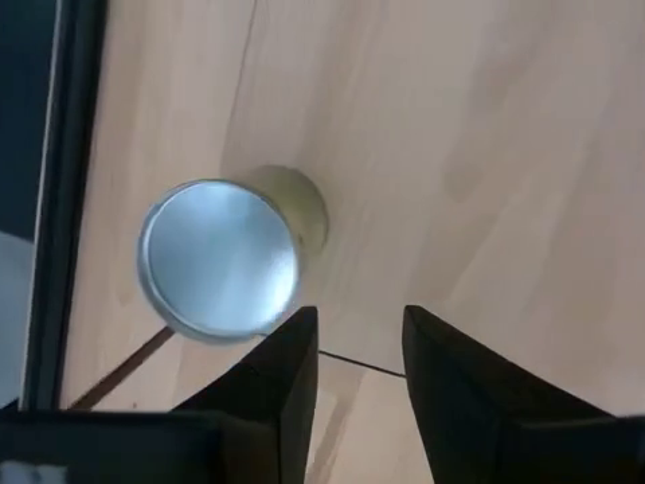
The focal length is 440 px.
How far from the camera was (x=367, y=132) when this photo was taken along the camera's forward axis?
0.254 m

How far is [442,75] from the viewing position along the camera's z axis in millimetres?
239

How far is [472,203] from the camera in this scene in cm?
25.2

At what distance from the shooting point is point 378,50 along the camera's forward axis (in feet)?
0.790

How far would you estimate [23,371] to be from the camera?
13.56 inches

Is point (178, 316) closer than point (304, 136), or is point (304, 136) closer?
point (178, 316)

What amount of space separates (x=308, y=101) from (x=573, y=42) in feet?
0.469

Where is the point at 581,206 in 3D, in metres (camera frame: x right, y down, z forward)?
(0.167, -0.023, 0.281)

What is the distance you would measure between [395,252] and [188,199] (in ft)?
0.448

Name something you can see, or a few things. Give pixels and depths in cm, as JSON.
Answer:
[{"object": "can", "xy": [222, 260], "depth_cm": 17.1}]

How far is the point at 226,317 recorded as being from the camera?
0.577 feet

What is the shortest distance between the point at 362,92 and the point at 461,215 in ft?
0.300

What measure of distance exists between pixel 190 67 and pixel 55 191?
13.3cm

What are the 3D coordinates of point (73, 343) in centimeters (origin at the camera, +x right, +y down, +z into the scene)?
(-20.5, 8.3, 35.2)

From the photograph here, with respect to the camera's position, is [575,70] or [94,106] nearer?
[575,70]

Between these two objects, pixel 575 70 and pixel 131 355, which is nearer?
pixel 575 70

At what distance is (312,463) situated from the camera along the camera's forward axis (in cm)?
34.1

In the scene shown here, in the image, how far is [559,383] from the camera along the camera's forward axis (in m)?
0.305
